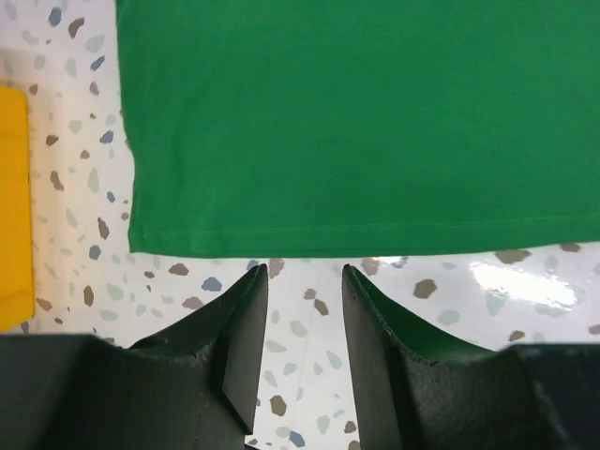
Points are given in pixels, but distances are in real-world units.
Pixel x=352, y=260 lies at a distance from pixel x=564, y=25 of about 17.9 cm.
In this image, the depth of pixel x=75, y=242 is roughly 33.4 cm.
From the viewpoint of this photo, pixel x=564, y=25 is 19.5 cm away.
The z-distance from the camera to pixel x=352, y=260 is 25.9 cm.
Between pixel x=323, y=289 and pixel x=512, y=125, the one closer to the camera is pixel x=512, y=125.
In this image, the depth of pixel x=367, y=322 is roughly 9.2 cm.
